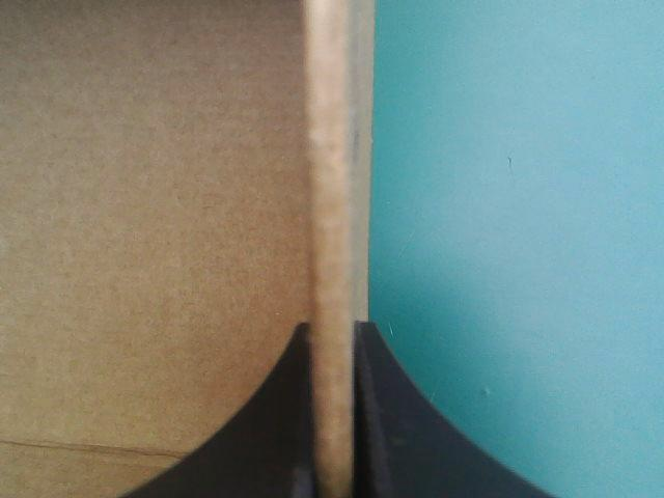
farther object (pixel [299, 155] | pixel [465, 198])	Pixel [465, 198].
farther object (pixel [628, 385] | pixel [508, 23])	Pixel [508, 23].
farther object (pixel [534, 271] | pixel [228, 146])	Pixel [534, 271].
camera range to pixel [362, 359]	9.8 centimetres.
3D dist pixel [465, 198] to pixel [228, 146]	26.3 centimetres.
